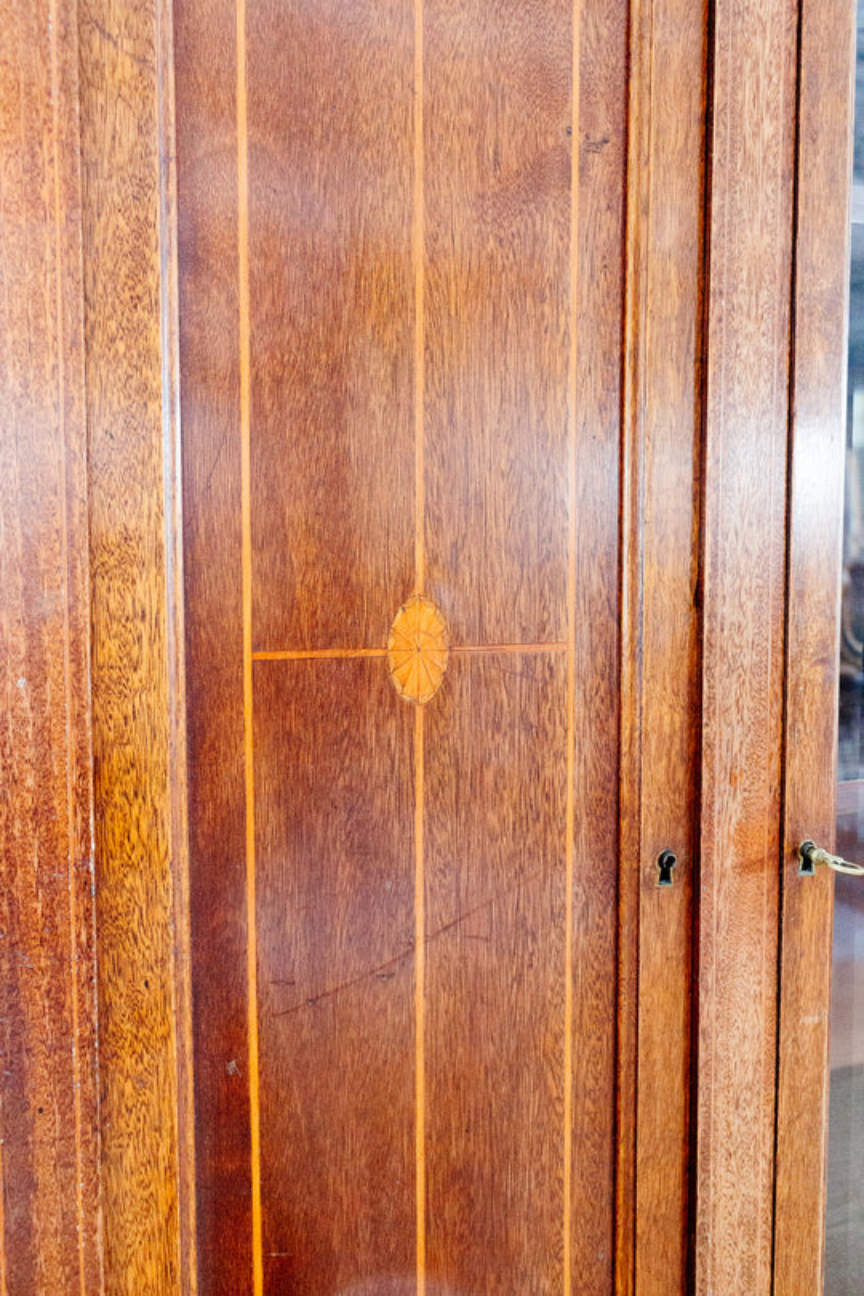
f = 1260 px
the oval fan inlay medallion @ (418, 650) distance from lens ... 89.0 centimetres
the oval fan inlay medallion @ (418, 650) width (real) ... 4.3 centimetres
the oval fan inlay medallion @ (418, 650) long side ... 7.5 centimetres
